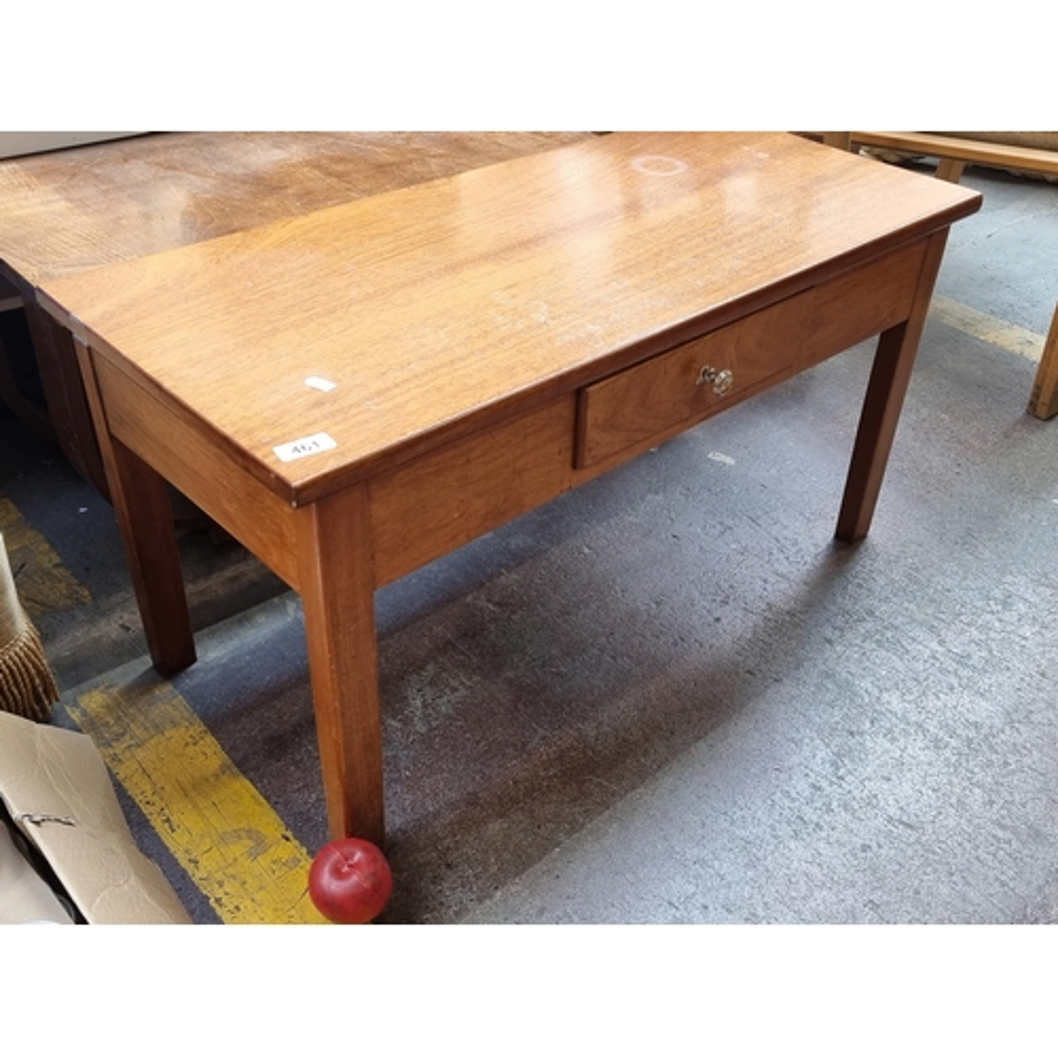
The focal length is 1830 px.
Could you tell me whether the wooden table at pixel (x=481, y=362) would fit into a gap 200 cm wide? Return a boolean.
true
What depth would a depth sensor at the camera report for the teak table top at pixel (x=483, y=286)? No need to be exact.
181 cm
Looking at this photo, what's the depth of the wooden table at pixel (x=481, y=362)? No need to be exact.
169 cm
